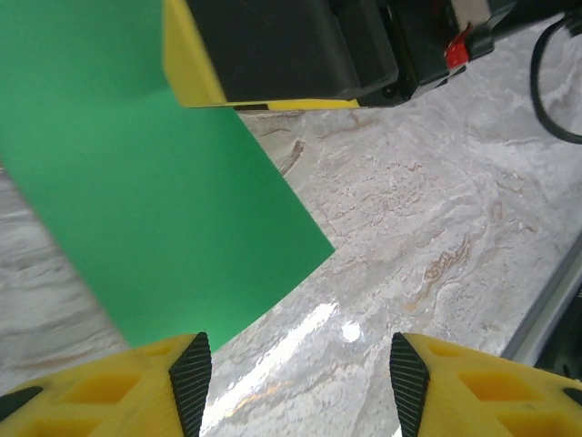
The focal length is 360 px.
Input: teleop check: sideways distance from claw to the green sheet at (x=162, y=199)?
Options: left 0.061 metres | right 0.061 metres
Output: left 0.061 metres
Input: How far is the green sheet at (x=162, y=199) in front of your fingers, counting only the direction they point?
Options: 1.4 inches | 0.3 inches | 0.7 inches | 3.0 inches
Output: 3.0 inches
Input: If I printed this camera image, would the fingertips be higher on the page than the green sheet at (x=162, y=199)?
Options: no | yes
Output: no
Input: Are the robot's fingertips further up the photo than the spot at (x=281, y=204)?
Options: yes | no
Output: no
